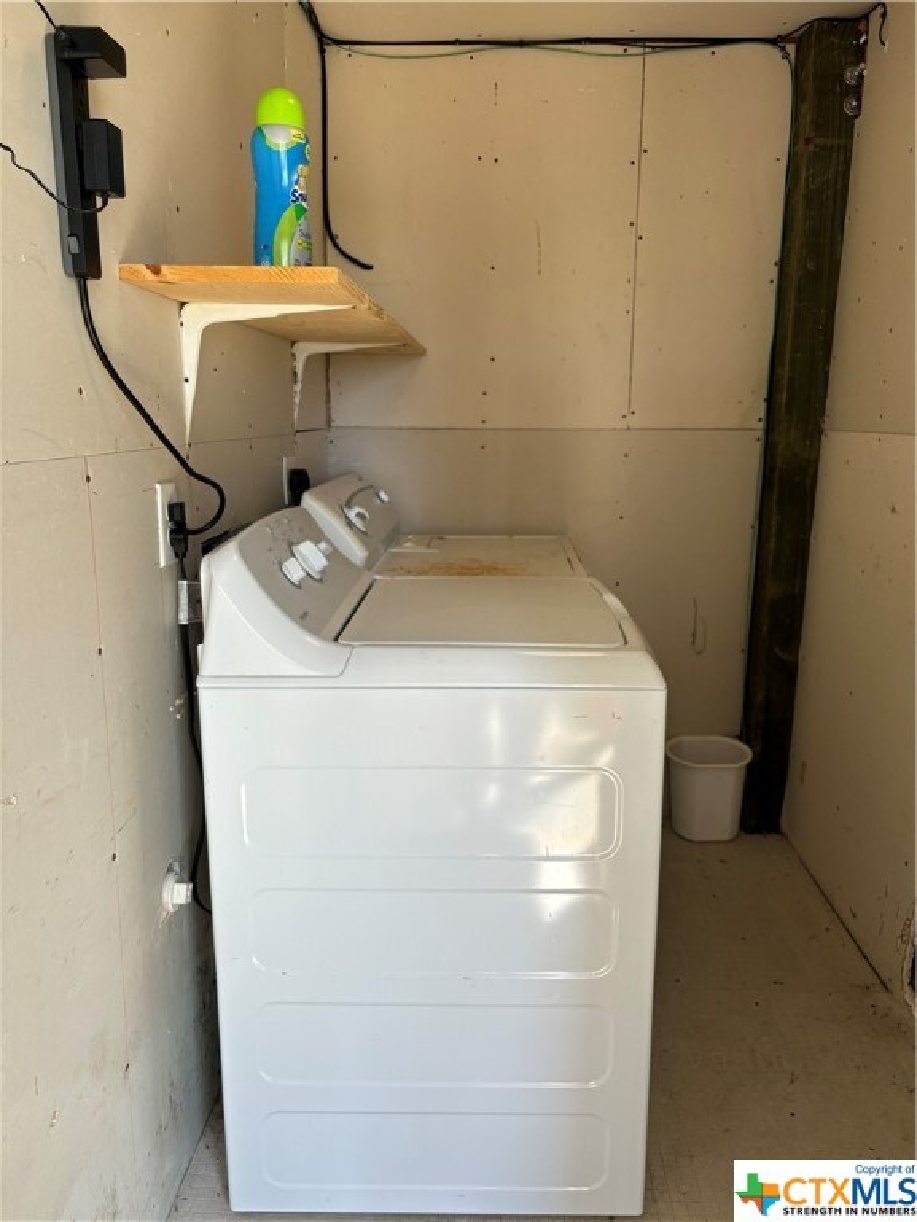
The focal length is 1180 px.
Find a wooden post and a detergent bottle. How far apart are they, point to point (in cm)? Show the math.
Wooden post: pixel (799, 401), depth ≈ 293.0 cm
Detergent bottle: pixel (280, 182), depth ≈ 184.1 cm
Difference in the image plane ≈ 113.4 cm
Depth difference = 293.0 - 184.1 = 108.9 cm
Straight-line distance = √(difference in the image plane² + depth difference²) = √(113.4² + 108.9²) = 157.2 cm
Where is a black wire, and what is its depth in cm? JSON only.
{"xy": [195, 748], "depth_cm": 196.6}
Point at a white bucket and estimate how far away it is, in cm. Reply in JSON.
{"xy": [707, 785], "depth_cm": 308.3}
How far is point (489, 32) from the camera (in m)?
2.836
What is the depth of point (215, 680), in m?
1.707
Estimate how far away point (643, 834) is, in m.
1.737
